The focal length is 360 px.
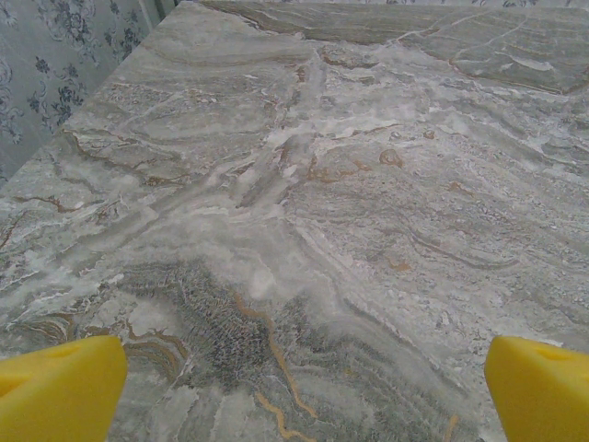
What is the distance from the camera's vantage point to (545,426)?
0.065 meters

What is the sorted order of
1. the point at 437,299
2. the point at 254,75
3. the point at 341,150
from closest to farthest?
the point at 437,299 → the point at 341,150 → the point at 254,75

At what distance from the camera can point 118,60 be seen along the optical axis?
378 millimetres

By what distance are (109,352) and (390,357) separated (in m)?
0.107

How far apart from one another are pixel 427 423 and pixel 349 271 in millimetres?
68

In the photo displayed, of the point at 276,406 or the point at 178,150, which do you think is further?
the point at 178,150

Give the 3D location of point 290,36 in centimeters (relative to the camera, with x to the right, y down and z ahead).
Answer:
(-0.2, -16.7, 32.4)

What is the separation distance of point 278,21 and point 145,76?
13.8 cm

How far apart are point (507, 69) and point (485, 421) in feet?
0.819

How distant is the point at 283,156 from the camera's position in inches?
8.87

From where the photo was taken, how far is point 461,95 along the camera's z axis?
252 mm

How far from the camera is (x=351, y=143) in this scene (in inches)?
8.99

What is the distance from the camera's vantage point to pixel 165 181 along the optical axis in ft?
0.716

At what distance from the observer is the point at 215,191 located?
8.28 inches

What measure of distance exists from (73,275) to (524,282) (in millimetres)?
216

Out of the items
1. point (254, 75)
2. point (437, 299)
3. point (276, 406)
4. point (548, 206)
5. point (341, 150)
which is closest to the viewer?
point (276, 406)

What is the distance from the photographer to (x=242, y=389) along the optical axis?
142 millimetres

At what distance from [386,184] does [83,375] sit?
0.171 meters

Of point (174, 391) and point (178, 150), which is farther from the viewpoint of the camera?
point (178, 150)

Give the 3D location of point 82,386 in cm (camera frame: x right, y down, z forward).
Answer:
(-4.2, 3.3, 7.1)

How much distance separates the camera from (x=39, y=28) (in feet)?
0.989

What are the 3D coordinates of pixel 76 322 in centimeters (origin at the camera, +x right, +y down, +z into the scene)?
(-9.9, 4.7, 16.5)

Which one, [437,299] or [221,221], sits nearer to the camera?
[437,299]
